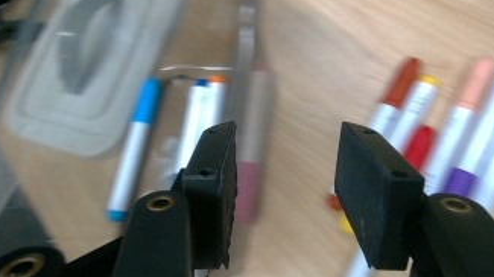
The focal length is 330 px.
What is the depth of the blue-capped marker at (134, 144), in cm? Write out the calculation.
Physical size ≈ 13.4 cm
Endpoints: (113, 219), (154, 79)
Size in the image = √((154 − 113)² + (219 − 79)²) = 146 px
Distance from the camera = focal length × physical size ÷ size in the image = 330 × 13.4 ÷ 146 = 30.3 cm
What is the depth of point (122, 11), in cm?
36.9
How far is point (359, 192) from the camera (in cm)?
8.7
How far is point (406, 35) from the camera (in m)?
0.28
